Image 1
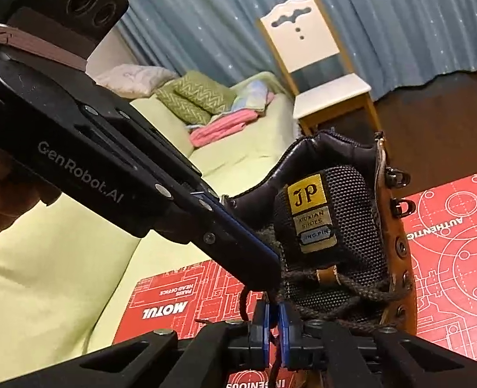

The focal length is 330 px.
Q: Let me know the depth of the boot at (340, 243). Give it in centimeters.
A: 18.1 cm
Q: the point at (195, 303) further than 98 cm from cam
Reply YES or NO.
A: NO
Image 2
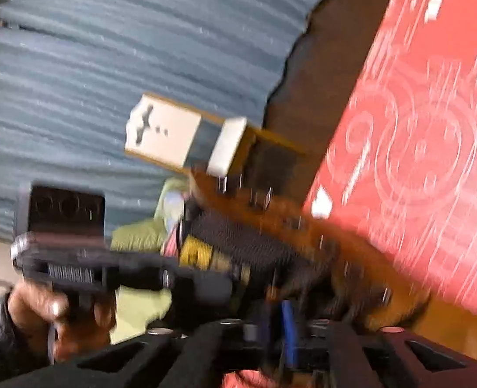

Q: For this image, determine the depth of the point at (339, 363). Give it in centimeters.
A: 6.3 cm
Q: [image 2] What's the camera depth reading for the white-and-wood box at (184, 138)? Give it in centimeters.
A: 191.2 cm
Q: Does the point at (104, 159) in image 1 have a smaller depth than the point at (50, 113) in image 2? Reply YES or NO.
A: YES
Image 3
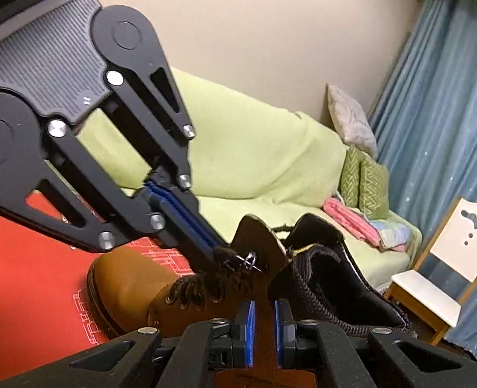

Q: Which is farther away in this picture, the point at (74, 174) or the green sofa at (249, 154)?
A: The green sofa at (249, 154)
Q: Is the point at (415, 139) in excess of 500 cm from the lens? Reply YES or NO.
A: NO
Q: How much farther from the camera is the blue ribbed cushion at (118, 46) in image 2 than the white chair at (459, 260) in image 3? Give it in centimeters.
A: 52.8 cm
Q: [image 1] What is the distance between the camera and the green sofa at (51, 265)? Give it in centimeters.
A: 91.5 cm
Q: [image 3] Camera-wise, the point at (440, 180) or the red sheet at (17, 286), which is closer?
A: The red sheet at (17, 286)
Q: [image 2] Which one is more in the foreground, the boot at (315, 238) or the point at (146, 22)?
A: The boot at (315, 238)
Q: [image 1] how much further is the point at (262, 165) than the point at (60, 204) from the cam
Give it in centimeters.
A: 28.3 cm
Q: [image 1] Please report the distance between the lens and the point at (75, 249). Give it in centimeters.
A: 102.0 cm
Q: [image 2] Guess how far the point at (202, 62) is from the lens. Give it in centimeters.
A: 225.1 cm
